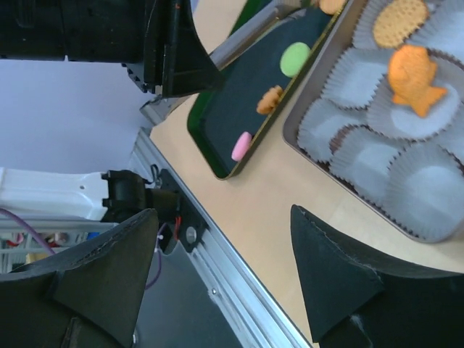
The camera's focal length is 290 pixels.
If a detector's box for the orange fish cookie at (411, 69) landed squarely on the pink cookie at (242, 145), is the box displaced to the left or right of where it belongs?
Left
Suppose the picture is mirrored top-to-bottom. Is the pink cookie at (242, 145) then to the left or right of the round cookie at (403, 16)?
Left
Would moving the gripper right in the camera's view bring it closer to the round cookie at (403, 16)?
Yes
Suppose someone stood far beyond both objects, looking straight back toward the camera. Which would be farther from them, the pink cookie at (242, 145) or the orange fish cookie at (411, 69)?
The orange fish cookie
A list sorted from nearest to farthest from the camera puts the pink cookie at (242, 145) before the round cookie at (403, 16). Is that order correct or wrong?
Wrong
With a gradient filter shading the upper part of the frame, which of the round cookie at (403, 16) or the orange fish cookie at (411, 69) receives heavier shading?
The round cookie
